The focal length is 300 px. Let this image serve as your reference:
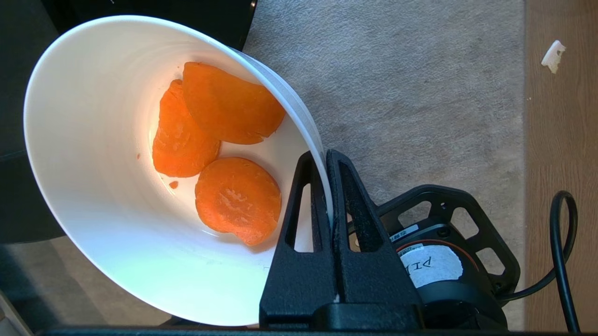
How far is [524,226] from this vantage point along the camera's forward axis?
0.840m

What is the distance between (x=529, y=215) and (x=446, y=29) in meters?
0.564

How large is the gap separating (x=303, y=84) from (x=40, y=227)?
22.70 inches

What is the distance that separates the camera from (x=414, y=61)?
701 millimetres

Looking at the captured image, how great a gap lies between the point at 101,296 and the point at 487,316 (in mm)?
1288

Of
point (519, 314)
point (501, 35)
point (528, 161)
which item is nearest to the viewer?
point (501, 35)

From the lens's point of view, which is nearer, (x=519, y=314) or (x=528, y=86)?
(x=528, y=86)

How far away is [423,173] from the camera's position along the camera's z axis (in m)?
0.808

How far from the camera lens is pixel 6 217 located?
428 mm

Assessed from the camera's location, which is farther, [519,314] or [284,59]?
[519,314]

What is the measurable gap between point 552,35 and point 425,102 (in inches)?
11.53

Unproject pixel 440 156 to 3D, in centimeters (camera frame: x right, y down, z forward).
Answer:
(36.6, -3.6, 78.5)

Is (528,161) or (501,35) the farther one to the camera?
(528,161)

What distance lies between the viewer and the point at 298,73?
734mm

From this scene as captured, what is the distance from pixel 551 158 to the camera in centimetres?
75.9

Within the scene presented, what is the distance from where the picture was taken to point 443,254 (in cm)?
25.9

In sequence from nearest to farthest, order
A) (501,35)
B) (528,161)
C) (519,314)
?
(501,35) → (528,161) → (519,314)

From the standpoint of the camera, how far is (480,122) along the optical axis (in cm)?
74.2

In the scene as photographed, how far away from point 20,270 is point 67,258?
0.712 feet

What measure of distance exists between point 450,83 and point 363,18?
258 millimetres

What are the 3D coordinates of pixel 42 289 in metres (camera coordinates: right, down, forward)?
(-0.966, 0.447, 1.106)

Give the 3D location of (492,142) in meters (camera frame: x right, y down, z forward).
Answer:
(0.486, -0.071, 0.756)

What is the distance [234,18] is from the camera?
30.3cm
